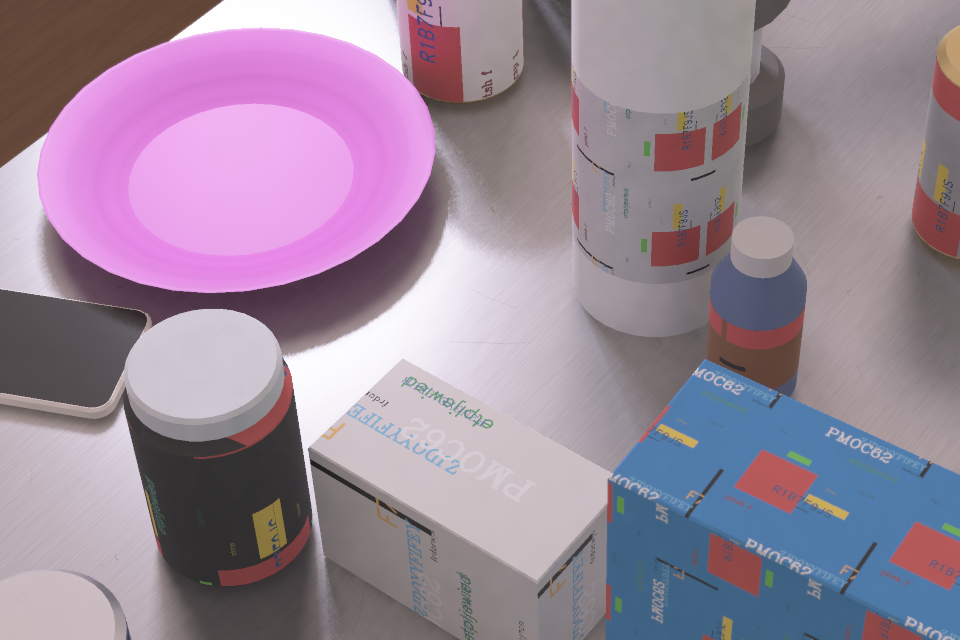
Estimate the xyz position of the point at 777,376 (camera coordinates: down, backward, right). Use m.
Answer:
(0.028, -1.037, 0.150)

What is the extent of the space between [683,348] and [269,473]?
25.7 centimetres

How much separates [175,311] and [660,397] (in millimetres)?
268

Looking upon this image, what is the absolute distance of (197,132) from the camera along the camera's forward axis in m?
1.21

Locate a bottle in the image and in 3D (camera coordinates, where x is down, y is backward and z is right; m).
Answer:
(758, 305), at (-0.007, -1.001, 0.135)

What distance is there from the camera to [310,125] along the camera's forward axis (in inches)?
47.81

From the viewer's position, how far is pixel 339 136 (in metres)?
1.21

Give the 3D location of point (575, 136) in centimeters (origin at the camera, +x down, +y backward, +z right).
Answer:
(-9.2, -103.3, 4.8)

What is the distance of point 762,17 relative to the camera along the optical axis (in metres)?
1.13

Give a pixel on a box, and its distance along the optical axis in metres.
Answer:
(463, 512), 0.910 metres

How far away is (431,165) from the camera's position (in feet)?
3.79

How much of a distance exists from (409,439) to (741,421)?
12.89 inches

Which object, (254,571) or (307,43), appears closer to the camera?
(254,571)

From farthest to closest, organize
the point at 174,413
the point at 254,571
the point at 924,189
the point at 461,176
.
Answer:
the point at 461,176, the point at 924,189, the point at 254,571, the point at 174,413

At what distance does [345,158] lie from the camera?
1193 millimetres

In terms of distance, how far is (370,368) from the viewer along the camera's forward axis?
42.64 inches

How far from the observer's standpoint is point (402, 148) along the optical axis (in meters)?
1.18

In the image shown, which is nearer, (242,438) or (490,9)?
(242,438)

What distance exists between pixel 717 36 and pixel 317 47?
0.35 meters
